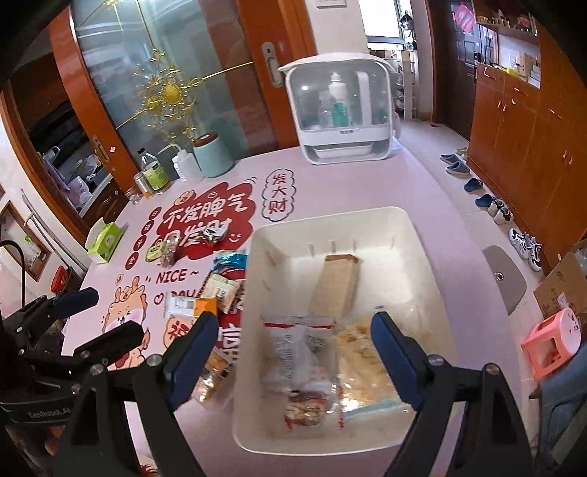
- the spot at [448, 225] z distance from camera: 37.4 centimetres
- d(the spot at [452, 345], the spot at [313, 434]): 19.4 centimetres
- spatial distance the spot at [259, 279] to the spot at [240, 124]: 61.1 centimetres
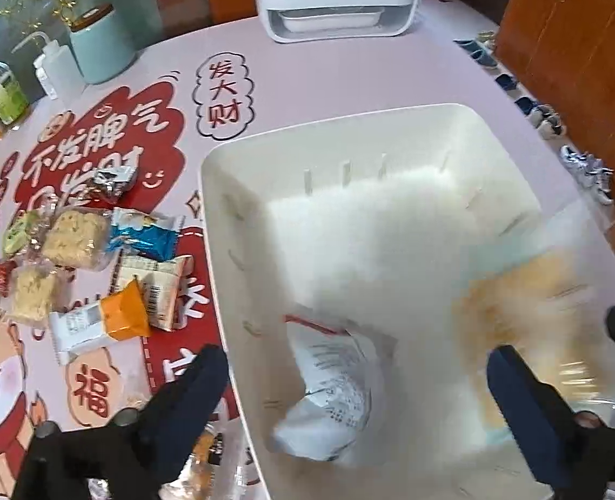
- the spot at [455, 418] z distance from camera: 22.2 centimetres
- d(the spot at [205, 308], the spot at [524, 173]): 37.6 centimetres
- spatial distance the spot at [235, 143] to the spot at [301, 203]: 9.5 centimetres
